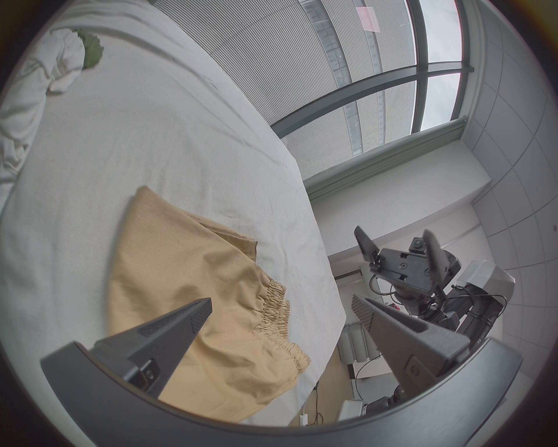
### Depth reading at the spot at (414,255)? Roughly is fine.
~0.17 m

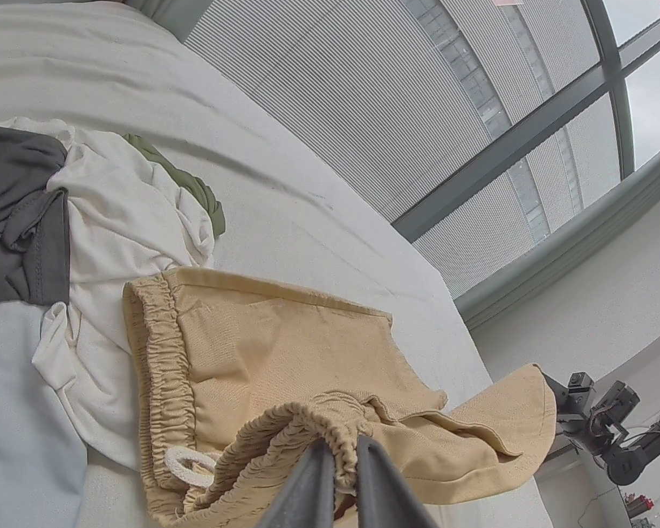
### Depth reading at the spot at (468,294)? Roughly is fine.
~1.74 m

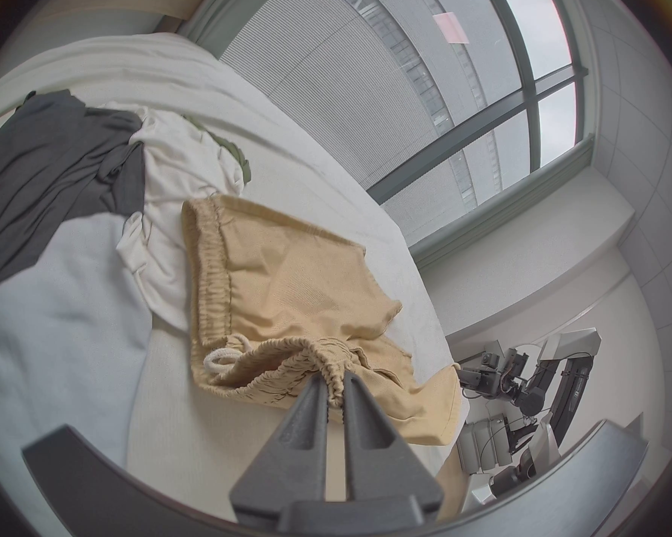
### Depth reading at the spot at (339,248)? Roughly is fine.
~0.44 m

